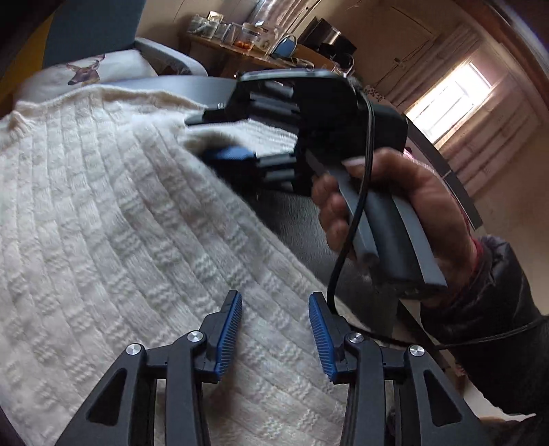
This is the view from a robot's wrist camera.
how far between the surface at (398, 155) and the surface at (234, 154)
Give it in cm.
14.6cm

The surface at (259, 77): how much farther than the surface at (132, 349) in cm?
5.9cm

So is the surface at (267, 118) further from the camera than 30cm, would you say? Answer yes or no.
No

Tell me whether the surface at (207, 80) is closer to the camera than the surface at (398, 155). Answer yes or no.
No

